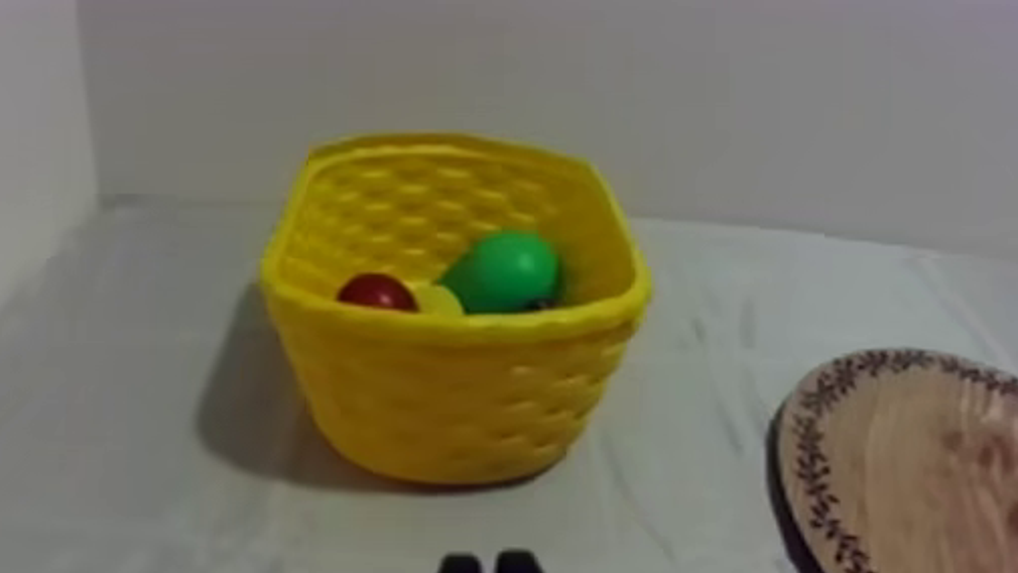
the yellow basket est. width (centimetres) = 16.8
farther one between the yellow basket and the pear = pear
